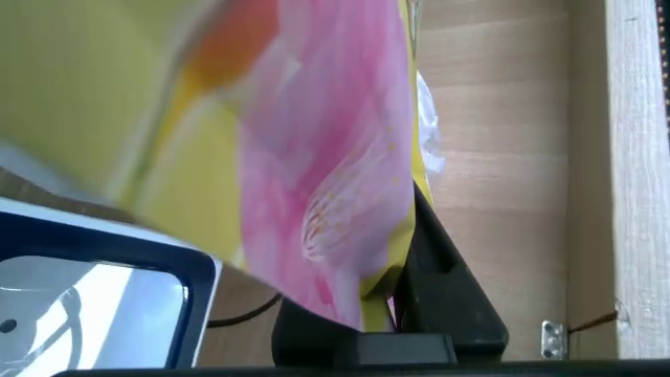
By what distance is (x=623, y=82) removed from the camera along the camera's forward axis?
0.691ft

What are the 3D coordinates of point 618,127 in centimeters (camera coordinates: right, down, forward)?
(16.9, -3.7, 20.3)

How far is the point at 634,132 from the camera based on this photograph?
19.8 centimetres

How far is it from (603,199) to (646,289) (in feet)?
0.18

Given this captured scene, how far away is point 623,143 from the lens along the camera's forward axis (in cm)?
19.8

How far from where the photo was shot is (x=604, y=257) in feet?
0.63

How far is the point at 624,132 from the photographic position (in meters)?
0.20

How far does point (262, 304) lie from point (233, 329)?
1.33 inches

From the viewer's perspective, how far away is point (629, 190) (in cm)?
18.9

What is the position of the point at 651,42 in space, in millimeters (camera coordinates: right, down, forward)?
(198, -92, 213)

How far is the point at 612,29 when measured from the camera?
0.736 feet

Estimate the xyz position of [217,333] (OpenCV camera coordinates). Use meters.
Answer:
(-0.088, 0.108, 0.257)

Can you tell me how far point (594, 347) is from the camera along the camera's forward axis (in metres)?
0.19

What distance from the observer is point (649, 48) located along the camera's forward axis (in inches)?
8.34
